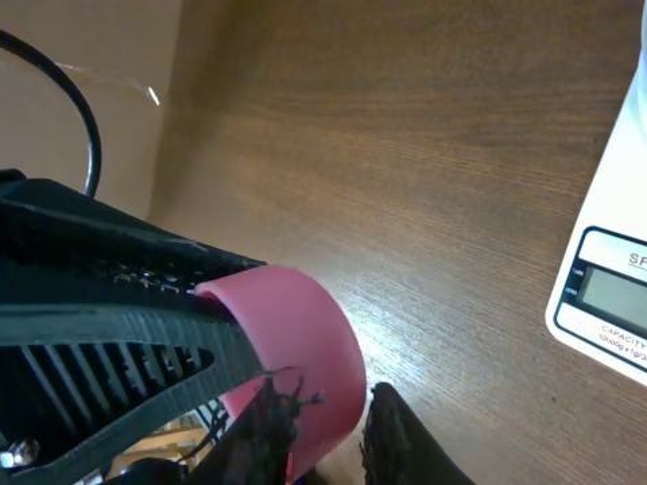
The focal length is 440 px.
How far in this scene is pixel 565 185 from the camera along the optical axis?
24.1cm

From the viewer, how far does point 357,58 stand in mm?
390

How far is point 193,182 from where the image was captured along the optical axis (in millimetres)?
675

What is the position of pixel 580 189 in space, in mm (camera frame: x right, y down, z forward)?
(141, -29, 235)

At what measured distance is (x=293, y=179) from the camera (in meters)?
0.46

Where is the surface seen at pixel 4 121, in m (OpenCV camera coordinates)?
(-0.492, -0.187, 0.681)

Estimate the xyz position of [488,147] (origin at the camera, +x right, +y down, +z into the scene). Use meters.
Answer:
(0.107, -0.062, 0.281)

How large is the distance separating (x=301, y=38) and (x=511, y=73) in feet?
0.86

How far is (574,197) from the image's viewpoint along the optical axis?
0.777 feet

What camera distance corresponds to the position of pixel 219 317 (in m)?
0.10

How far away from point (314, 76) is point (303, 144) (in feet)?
0.23

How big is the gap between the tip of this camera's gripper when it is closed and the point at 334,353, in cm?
1.2

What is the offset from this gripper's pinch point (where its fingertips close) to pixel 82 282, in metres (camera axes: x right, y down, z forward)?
(-0.054, -0.026, 0.001)

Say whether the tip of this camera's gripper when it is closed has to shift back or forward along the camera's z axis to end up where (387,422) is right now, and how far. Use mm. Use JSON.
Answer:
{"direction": "back", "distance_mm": 22}

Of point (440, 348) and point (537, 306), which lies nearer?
point (537, 306)

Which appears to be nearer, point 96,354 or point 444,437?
point 96,354

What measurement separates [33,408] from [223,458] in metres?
0.06

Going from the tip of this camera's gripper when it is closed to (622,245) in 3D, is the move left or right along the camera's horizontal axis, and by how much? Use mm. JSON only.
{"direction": "right", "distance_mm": 137}

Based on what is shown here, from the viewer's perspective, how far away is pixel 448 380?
0.29 meters

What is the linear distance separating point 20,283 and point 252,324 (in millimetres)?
48

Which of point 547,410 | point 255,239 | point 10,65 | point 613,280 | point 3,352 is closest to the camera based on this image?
point 3,352

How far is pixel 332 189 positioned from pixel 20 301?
0.33 meters

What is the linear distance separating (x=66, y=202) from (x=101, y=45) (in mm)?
737

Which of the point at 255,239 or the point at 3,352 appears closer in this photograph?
the point at 3,352

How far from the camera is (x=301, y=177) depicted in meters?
0.45

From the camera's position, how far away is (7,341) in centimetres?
8.6

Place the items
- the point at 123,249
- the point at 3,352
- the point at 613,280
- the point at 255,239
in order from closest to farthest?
the point at 3,352 < the point at 123,249 < the point at 613,280 < the point at 255,239
